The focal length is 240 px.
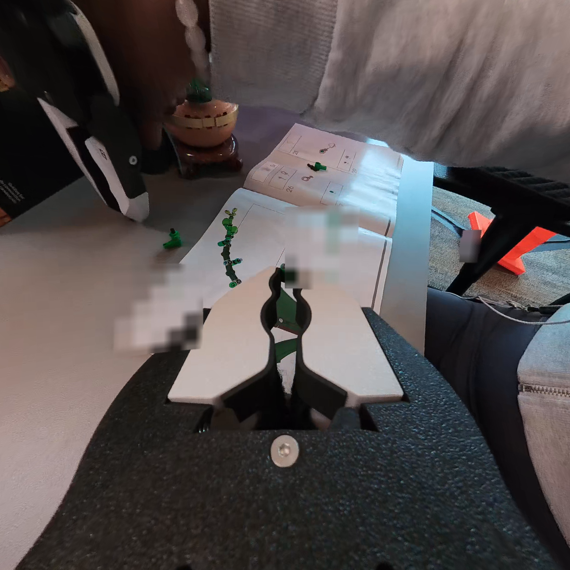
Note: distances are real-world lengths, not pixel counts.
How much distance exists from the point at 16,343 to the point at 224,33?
23.0cm

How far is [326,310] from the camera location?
9.3 cm

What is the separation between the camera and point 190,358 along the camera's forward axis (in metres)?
0.075

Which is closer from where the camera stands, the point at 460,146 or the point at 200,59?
the point at 200,59

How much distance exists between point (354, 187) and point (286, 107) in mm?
150

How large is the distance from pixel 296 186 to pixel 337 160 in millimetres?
98

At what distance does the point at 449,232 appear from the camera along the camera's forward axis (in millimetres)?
1367

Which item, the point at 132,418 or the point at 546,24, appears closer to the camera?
the point at 132,418

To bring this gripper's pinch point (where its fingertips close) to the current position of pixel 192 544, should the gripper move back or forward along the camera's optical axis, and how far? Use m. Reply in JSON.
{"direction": "back", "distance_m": 0.106}

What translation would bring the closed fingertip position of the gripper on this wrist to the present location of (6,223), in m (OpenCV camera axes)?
(-0.246, -0.045, 0.066)

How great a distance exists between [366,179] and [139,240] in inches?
10.79

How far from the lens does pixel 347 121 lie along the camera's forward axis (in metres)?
0.182

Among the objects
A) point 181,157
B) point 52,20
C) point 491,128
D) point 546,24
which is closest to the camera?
point 52,20

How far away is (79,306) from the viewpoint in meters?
0.177

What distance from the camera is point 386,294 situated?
0.214 meters

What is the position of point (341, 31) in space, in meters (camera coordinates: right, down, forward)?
(0.032, -0.144, 0.136)

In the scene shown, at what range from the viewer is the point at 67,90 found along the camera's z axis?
120mm

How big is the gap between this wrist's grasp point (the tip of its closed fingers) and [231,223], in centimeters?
12.3

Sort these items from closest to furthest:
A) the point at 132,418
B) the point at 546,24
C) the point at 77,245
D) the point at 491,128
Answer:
the point at 132,418 < the point at 546,24 < the point at 491,128 < the point at 77,245

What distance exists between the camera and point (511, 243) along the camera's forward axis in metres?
0.402

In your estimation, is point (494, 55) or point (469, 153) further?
point (469, 153)

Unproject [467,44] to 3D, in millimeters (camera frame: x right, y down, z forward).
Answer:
(109, -144, 143)

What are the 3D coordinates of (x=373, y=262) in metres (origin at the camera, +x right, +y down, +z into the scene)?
(0.087, -0.022, 0.233)

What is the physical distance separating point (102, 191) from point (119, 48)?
0.349ft

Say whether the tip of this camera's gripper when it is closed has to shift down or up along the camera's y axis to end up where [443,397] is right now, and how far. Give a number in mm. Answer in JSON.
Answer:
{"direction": "down", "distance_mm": 39}

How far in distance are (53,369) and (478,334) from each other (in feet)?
1.408

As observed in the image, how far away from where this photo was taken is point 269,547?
3.8cm
